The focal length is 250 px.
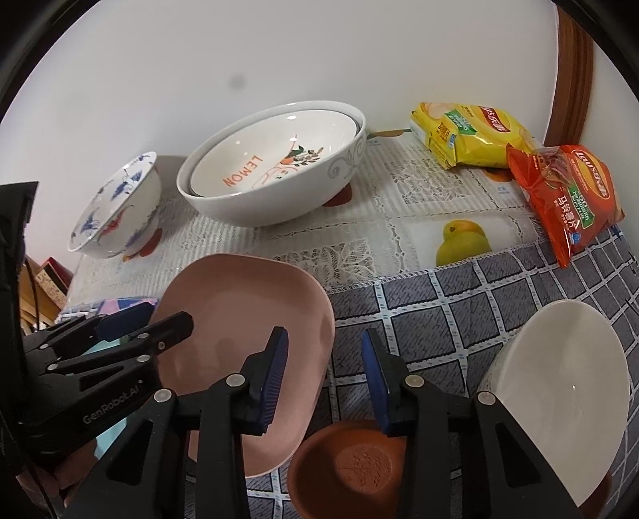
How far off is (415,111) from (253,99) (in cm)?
21.1

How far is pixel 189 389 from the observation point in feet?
0.488

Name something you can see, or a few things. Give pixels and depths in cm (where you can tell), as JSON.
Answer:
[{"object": "small brown dish", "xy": [352, 467], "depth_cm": 10.6}, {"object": "yellow snack bag", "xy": [467, 132], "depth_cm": 19.7}, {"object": "red snack bag", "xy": [566, 199]}, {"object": "white bowl", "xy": [559, 383]}]

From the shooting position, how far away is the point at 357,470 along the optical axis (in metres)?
0.105

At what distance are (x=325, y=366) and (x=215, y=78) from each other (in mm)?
347

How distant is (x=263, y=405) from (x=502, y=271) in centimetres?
18.6

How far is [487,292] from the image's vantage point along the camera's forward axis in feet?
0.497

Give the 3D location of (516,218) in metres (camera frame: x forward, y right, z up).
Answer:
(0.181, 0.186, 0.052)

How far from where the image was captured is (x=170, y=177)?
1.052 ft

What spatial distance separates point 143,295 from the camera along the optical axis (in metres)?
0.215

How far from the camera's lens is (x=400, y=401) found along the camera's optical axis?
6.9cm

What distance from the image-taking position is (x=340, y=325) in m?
0.163

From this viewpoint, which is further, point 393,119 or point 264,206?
point 393,119

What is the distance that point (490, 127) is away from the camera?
20.8 centimetres

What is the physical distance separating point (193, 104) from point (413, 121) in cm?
29.6

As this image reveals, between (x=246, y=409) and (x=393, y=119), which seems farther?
(x=393, y=119)

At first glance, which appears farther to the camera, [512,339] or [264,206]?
[264,206]

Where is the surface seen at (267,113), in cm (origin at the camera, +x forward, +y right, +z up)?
(26.7, -7.4, 20.7)
